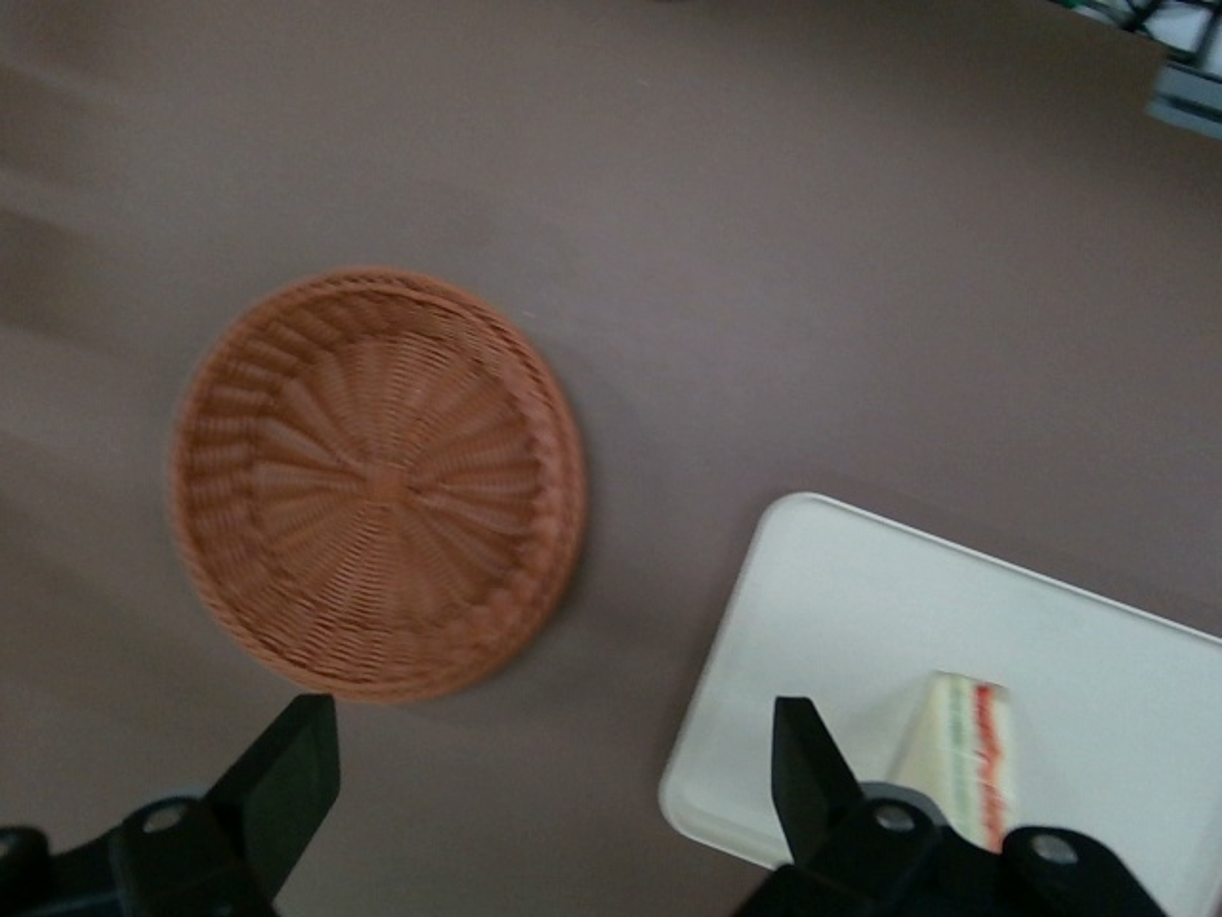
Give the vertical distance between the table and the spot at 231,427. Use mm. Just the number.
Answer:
28
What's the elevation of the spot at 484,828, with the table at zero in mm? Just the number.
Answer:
0
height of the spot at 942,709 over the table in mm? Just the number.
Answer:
15
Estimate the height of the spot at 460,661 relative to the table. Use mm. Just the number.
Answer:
51
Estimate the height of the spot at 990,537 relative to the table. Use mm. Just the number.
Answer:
0
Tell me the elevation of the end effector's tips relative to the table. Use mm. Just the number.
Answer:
373
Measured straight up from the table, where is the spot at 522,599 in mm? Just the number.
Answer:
47
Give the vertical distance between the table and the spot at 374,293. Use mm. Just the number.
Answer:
49
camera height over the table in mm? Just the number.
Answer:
532
